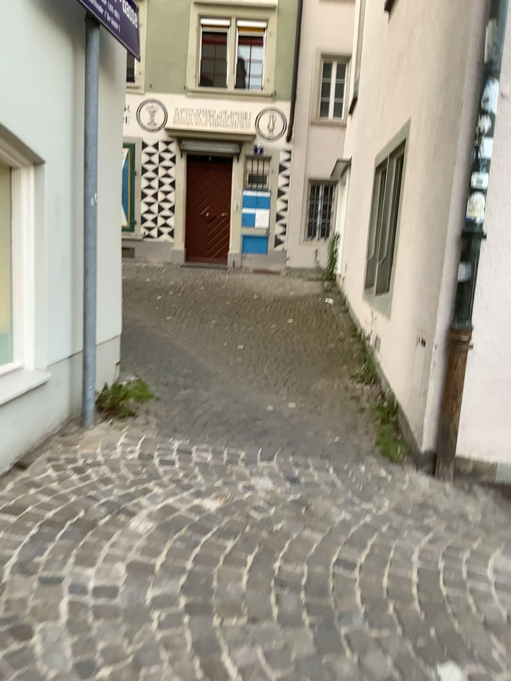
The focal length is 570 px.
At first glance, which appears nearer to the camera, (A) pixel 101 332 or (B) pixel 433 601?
(B) pixel 433 601

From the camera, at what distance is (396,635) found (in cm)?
202

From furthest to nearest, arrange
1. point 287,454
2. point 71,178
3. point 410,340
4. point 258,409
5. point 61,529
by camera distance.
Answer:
point 258,409
point 410,340
point 287,454
point 71,178
point 61,529

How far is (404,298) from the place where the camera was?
13.9ft

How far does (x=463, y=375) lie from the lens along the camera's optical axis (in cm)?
337

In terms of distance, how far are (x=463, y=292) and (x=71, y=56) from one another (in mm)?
2550

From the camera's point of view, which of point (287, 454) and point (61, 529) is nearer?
point (61, 529)

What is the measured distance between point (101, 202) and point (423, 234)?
218 centimetres

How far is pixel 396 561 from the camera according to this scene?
248cm

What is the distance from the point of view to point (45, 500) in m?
2.63

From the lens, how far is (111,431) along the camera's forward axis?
3.53 meters

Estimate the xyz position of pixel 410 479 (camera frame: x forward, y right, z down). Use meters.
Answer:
(3.38, 0.91, 0.84)

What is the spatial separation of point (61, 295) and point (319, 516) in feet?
6.26

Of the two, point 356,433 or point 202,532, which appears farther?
point 356,433

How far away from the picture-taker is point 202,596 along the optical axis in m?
2.11

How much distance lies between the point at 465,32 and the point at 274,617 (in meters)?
3.19

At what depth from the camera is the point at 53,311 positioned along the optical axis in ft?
10.7

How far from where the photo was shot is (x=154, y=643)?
6.06ft

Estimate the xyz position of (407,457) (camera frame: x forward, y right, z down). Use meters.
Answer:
(3.67, 0.97, 0.77)

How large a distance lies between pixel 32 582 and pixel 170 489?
909 mm

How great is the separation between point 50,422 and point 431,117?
3108mm

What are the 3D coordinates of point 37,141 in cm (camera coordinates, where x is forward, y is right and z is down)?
(292, -113, -101)

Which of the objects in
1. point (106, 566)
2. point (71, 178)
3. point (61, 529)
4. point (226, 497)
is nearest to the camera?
point (106, 566)
